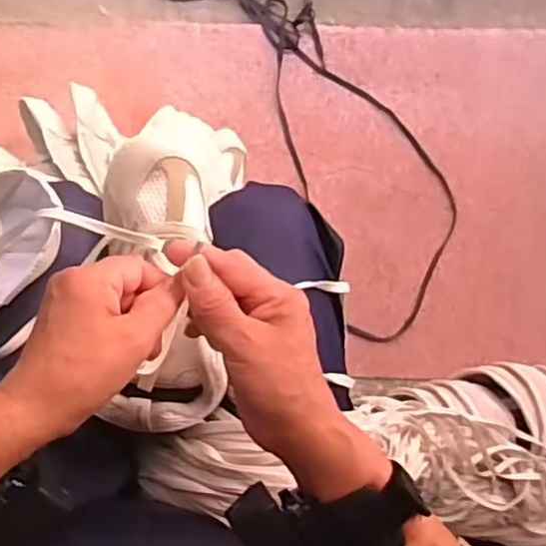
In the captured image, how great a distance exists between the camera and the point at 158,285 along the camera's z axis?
13.92 inches

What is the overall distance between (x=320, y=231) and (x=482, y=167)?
0.530m

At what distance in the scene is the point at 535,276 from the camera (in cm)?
103.3

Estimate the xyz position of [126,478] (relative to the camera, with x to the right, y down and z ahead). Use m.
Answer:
(-0.114, 0.160, 0.484)

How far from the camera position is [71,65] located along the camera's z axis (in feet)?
2.895

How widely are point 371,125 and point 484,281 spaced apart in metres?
0.274

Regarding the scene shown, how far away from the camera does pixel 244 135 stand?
94.2 cm

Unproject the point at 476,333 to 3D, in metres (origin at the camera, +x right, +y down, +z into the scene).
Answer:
(0.277, 0.092, 0.997)

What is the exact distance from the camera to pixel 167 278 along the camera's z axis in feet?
1.183

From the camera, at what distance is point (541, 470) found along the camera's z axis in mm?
835

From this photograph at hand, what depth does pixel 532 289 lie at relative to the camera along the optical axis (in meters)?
1.026

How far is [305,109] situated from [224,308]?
660 millimetres

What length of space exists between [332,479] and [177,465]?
0.168 m

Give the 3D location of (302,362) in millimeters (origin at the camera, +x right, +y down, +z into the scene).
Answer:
(13, 47, 339)

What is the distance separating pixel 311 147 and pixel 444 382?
0.364 metres

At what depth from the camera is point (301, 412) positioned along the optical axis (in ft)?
1.097

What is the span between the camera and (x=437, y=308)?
38.79 inches
